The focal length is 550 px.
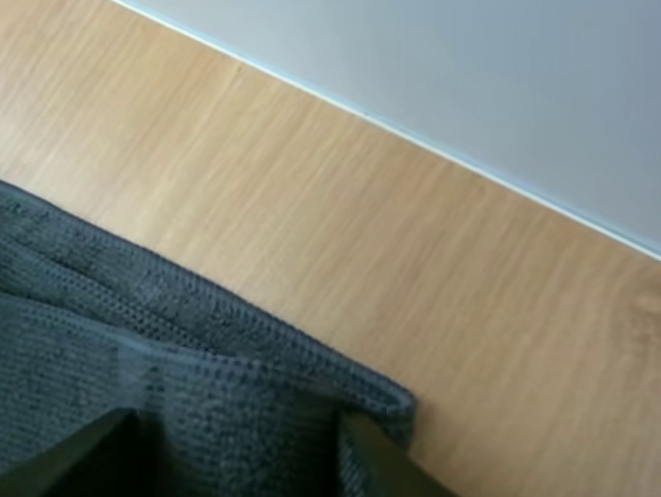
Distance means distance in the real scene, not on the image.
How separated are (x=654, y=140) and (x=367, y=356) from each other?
0.077 meters

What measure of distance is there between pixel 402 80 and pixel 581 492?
104 millimetres

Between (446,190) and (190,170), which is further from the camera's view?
(190,170)

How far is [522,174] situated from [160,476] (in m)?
0.108

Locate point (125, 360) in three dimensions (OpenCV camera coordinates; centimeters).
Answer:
(-4.9, 2.6, 12.6)

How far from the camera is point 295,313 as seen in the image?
0.138m

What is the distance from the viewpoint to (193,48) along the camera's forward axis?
6.94 inches

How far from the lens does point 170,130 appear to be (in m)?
0.167

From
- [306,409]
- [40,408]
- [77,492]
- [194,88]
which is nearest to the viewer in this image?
[77,492]

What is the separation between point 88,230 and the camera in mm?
157

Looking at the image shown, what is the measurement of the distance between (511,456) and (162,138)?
5.11 inches

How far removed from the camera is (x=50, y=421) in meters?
0.124

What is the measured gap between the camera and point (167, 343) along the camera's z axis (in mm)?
127

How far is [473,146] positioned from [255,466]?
0.308ft

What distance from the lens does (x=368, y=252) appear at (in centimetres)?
13.9

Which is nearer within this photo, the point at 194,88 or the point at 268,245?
the point at 268,245

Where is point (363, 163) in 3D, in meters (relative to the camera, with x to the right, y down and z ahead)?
(0.008, -0.022, 0.148)

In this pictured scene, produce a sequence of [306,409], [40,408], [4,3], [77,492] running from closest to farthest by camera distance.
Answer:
1. [77,492]
2. [306,409]
3. [40,408]
4. [4,3]

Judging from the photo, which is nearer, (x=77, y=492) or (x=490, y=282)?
(x=77, y=492)

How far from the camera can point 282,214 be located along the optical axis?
14.8cm

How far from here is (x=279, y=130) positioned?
15.8 cm

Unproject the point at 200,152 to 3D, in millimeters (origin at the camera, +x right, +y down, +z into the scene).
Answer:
(-39, -28, 162)

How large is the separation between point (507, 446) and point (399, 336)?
0.033 meters
